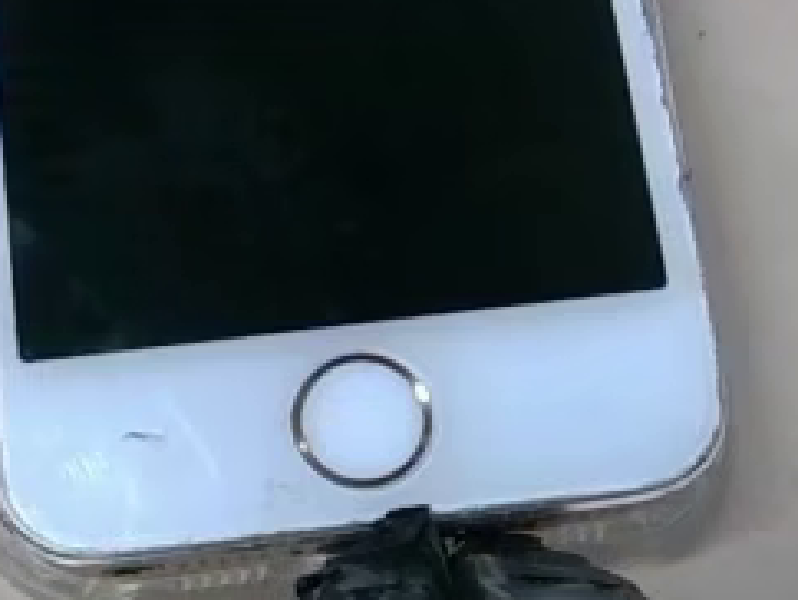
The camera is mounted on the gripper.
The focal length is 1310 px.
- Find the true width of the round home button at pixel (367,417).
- My estimate is 11 mm.
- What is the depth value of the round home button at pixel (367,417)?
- About 106 mm.
